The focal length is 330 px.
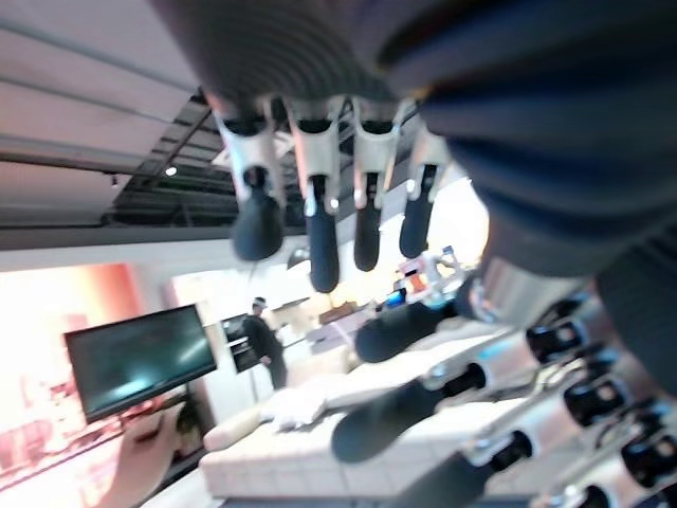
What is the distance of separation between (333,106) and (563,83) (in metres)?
0.06

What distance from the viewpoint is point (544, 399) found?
9.2 centimetres

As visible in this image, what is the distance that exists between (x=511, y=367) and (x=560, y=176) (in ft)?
0.21

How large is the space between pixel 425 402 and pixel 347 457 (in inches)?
1.19

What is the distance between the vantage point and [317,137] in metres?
0.10

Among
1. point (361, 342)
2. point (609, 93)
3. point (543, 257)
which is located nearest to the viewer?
point (609, 93)

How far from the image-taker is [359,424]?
0.10 meters

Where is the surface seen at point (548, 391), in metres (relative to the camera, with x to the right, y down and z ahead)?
(0.056, 0.033, 0.093)

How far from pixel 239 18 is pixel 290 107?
0.03m

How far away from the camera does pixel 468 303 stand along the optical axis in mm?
99

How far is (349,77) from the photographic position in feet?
0.26

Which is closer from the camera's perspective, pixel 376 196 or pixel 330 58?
pixel 330 58

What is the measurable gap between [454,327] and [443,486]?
48 millimetres

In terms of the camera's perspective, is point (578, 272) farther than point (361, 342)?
No

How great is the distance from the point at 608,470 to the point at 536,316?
4.1 centimetres

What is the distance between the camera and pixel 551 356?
94 mm

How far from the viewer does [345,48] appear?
7.1cm

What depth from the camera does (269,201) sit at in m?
0.10

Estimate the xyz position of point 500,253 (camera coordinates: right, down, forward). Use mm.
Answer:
(37, -4, 79)

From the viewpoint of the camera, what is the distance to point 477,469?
0.10m

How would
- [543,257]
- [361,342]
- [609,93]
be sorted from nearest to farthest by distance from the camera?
[609,93]
[543,257]
[361,342]

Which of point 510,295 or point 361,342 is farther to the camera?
point 361,342

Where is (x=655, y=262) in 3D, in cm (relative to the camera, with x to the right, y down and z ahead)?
(7.7, -0.2, 8.2)
